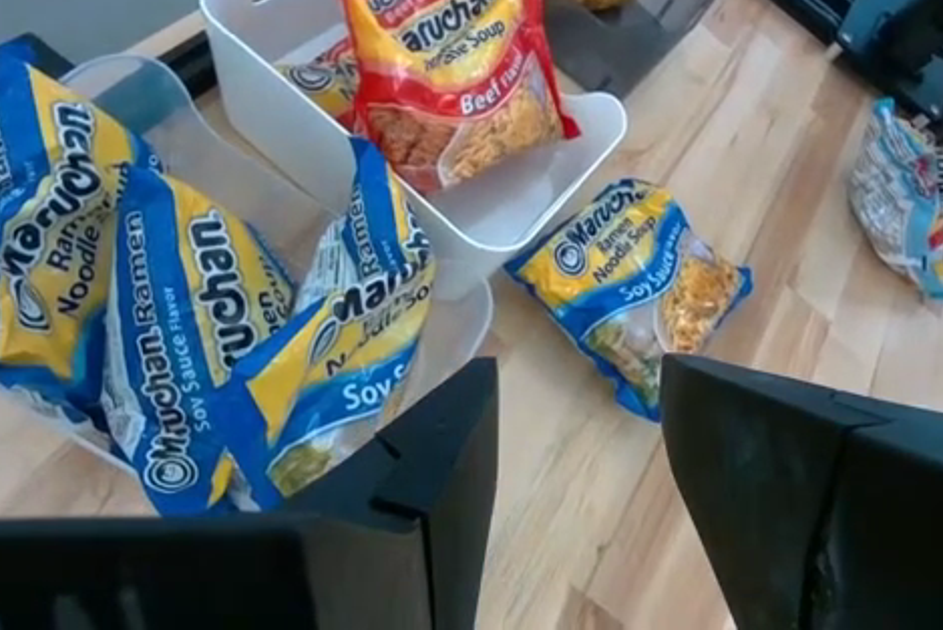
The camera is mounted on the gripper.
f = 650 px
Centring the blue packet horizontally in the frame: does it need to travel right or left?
Left.

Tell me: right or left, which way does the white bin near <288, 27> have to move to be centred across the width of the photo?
Right.

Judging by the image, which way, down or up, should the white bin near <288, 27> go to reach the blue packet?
Down.

